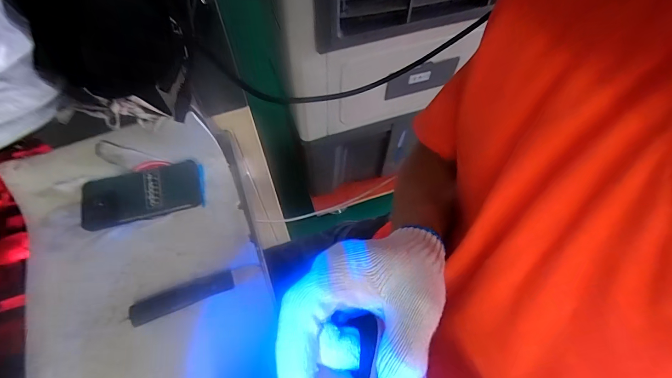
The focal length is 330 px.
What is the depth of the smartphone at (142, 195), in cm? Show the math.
Opposite edges: (80, 209), (203, 181)
Actual span across the view ≈ 19.0 cm
Apparent span = √((203 − 80)² + (209 − 181)²) = 126 px
Depth = focal length × actual span ÷ apparent span = 330 × 19.0 ÷ 126 = 49.8 cm
